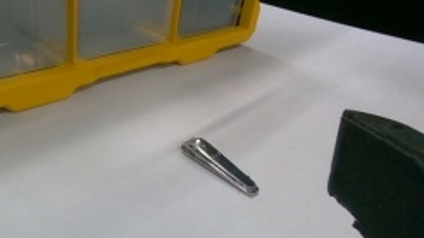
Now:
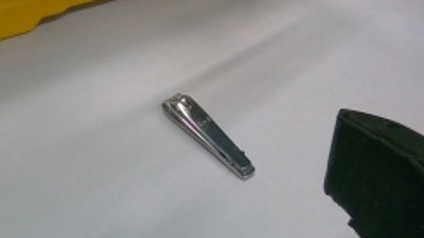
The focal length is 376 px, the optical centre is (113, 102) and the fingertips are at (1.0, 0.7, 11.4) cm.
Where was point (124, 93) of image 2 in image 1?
[149, 140]
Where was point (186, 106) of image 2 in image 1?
[201, 145]
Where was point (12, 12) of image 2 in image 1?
[55, 82]
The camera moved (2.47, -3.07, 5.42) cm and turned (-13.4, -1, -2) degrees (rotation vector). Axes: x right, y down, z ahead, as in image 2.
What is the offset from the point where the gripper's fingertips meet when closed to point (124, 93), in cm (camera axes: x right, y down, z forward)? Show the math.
In image 1: (149, 140)
Lens distortion: small
Without the rotation = (149, 140) rotated by (13.4, 1, 2) degrees = (156, 53)
Shift in y = 53 - 93 = -40 px
Pixels from centre = 53 - 102 = -49 px
Depth = (focal length × move down - pixels from centre × move ahead) / shift = (376 × (-3.07) - (-49) × 5.42) / (-40) = (-1154.32 - (-265.58)) / (-40) = -888.74 / (-40) = 22.2 cm
Right of the camera = (x - centre x) × depth / focal length = (124 - 113) × 22.2 / 376 = 0.6 cm
Down from the camera = (y - centre y) × depth / focal length = (93 - 102) × 22.2 / 376 = -0.5 cm
Offset = (right, down, depth) - fingertips = (0.6, -0.5, 22.2) - (1.0, 0.7, 11.4) = (-0.4, -1.2, 10.8) cm
Would closing now pinch that exact spot? no
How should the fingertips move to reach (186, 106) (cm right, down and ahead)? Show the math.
In image 1: (201, 145)
Lens distortion: small
Without the rotation = (201, 145) rotated by (13.4, 1, 2) degrees = (208, 60)
Shift in y = 60 - 106 = -46 px
Pixels from centre = 60 - 102 = -42 px
Depth = (focal length × move down - pixels from centre × move ahead) / shift = (376 × (-3.07) - (-42) × 5.42) / (-46) = (-1154.32 - (-227.64)) / (-46) = -926.68 / (-46) = 20.1 cm
Right of the camera = (x - centre x) × depth / focal length = (186 - 113) × 20.1 / 376 = 3.9 cm
Down from the camera = (y - centre y) × depth / focal length = (106 - 102) × 20.1 / 376 = 0.2 cm
Offset = (right, down, depth) - fingertips = (3.9, 0.2, 20.1) - (1.0, 0.7, 11.4) = (2.9, -0.5, 8.7) cm
Would closing now pinch that exact spot? no
